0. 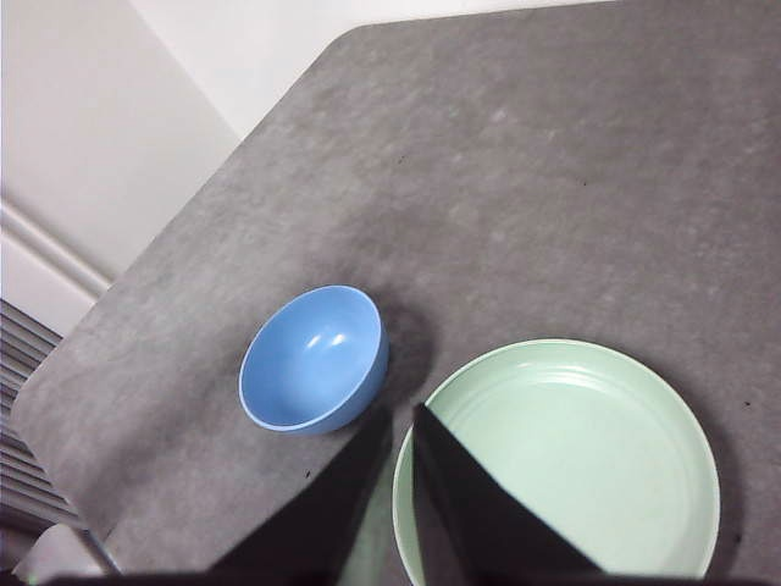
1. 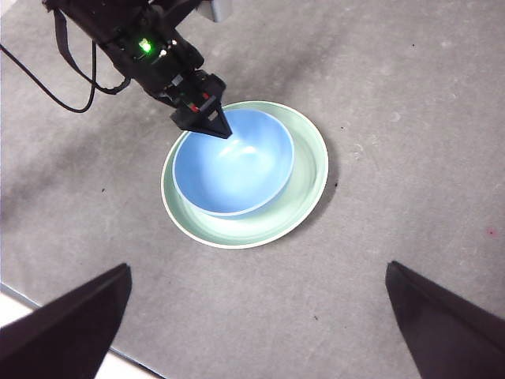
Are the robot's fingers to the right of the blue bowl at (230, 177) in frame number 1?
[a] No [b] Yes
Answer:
b
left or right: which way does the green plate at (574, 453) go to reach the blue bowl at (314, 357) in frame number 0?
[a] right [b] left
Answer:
b
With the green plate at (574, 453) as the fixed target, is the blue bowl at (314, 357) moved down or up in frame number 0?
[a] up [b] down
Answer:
b
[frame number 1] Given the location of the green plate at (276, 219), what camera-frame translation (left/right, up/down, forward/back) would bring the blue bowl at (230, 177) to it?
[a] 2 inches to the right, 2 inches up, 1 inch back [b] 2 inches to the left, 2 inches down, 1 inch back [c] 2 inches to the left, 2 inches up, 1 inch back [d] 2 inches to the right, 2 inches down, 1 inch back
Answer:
d
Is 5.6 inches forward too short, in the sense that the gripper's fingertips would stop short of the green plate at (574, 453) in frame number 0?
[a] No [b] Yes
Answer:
b
